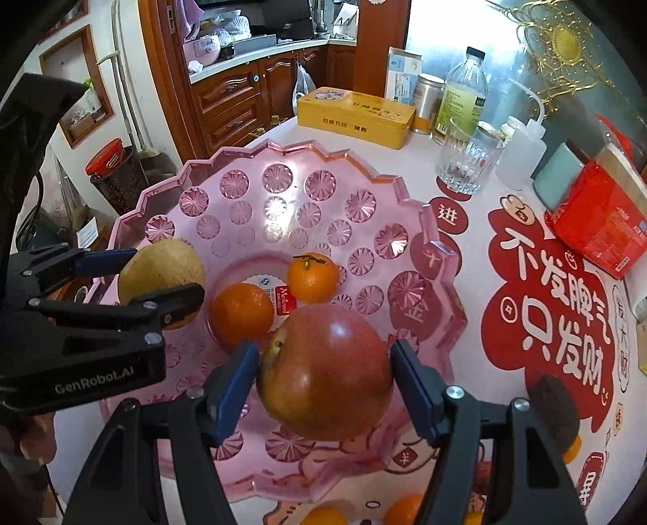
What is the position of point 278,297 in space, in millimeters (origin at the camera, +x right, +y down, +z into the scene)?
(-38, 16, 202)

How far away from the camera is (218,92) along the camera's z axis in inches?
32.86

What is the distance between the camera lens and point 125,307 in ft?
0.277

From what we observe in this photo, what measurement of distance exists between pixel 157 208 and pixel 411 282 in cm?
22.7

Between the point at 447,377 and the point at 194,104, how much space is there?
3.697 ft

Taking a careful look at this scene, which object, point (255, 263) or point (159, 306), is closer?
point (159, 306)

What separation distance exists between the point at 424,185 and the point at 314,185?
16.4 cm

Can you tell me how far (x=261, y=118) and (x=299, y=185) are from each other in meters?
1.332

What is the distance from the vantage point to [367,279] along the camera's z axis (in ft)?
0.623

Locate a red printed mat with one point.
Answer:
(554,307)

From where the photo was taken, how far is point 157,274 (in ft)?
0.409

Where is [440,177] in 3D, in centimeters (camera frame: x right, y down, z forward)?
(16.3, -14.2, 30.0)

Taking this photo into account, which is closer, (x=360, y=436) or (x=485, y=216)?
(x=360, y=436)

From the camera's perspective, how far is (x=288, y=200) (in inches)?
8.83

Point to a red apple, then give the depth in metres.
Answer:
(328, 372), 0.089 metres

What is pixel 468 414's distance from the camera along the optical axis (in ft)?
0.199

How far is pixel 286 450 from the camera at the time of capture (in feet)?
0.352

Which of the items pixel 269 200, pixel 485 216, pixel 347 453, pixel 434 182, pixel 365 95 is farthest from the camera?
pixel 365 95

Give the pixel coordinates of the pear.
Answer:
(162, 267)

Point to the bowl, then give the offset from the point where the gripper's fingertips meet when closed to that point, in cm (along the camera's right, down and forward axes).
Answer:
(364, 210), offset (3.3, -9.3, 7.2)

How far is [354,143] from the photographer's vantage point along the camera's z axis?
1.100ft
